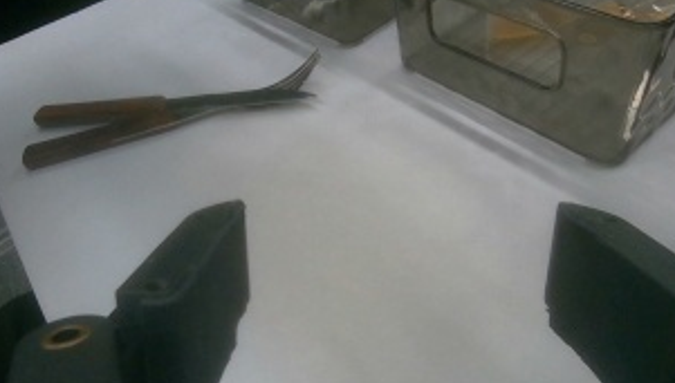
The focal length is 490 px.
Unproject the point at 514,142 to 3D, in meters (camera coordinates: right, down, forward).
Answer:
(0.094, -0.026, 0.255)

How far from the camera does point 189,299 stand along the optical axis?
71 mm

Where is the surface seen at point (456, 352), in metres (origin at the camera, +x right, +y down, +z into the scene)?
(0.046, 0.063, 0.187)

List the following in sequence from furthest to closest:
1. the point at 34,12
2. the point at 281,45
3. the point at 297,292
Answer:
the point at 34,12 → the point at 281,45 → the point at 297,292

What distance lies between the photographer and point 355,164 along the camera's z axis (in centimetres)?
26.7

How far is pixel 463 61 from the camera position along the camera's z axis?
0.876ft

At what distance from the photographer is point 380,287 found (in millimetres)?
212

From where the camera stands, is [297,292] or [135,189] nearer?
[297,292]

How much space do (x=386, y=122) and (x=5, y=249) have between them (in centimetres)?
124.4

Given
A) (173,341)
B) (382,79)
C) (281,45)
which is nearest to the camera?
(173,341)

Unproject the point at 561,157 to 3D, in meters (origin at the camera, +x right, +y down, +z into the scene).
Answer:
(0.113, -0.017, 0.241)

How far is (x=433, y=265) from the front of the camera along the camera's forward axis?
0.704 feet

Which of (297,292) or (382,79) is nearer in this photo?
(297,292)

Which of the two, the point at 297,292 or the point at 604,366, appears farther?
the point at 297,292

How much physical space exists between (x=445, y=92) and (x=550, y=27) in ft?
0.296

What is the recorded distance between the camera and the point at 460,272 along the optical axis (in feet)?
0.688

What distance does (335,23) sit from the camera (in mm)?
338

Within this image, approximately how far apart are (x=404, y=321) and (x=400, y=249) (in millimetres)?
36

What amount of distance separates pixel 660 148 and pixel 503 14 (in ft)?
0.335

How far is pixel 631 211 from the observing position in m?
0.212

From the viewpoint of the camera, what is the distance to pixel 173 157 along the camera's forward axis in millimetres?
301

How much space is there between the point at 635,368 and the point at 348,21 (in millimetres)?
299

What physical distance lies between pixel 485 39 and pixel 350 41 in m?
0.123
